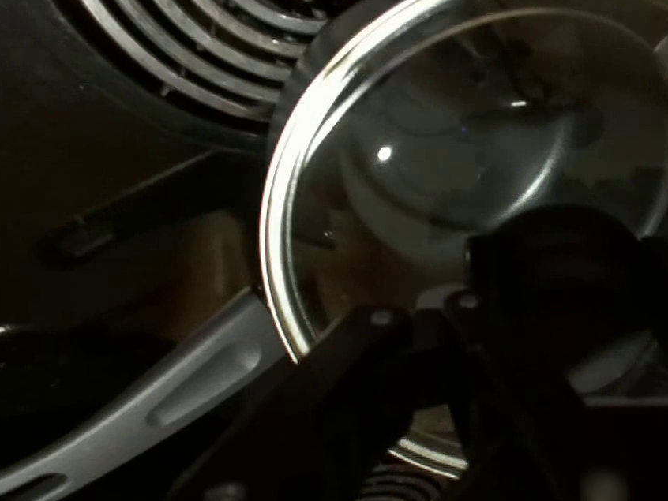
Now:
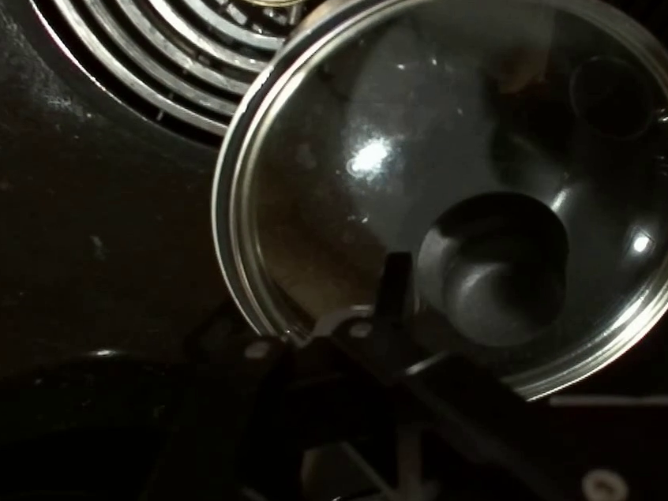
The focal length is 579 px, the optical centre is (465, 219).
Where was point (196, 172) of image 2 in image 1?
[197, 149]
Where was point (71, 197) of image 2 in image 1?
[55, 175]
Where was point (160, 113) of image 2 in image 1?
[166, 89]
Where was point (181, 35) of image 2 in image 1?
[202, 11]
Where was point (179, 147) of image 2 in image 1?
[181, 124]
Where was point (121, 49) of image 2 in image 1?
[133, 21]
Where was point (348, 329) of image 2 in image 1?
on the gripper
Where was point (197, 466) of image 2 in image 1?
on the gripper
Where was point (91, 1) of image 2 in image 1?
out of view
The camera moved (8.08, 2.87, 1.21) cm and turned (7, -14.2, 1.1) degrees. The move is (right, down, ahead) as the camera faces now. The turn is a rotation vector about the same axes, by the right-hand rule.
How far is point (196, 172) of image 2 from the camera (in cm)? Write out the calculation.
Match in image 1: (197, 149)
Lens distortion: small
Corrected for the turn = (197, 149) rotated by (-7, 14.2, -1.1) degrees = (357, 226)
Disparity in x = 357 - 196 = 161 px
Pixels from centre = 357 - 465 = -108 px
Depth = (focal length × move right - pixels from centre × move ahead) / disparity = (579 × 8.08 - (-108) × 1.21) / 161 = (4678.32 - (-130.68)) / 161 = 4809 / 161 = 29.9 cm
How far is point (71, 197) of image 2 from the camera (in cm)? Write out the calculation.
Match in image 1: (55, 175)
Lens distortion: small
Corrected for the turn = (55, 175) rotated by (-7, 14.2, -1.1) degrees = (242, 253)
Disparity in x = 242 - 71 = 171 px
Pixels from centre = 242 - 465 = -223 px
Depth = (focal length × move right - pixels from centre × move ahead) / disparity = (579 × 8.08 - (-223) × 1.21) / 171 = (4678.32 - (-269.83)) / 171 = 4948.15 / 171 = 28.9 cm
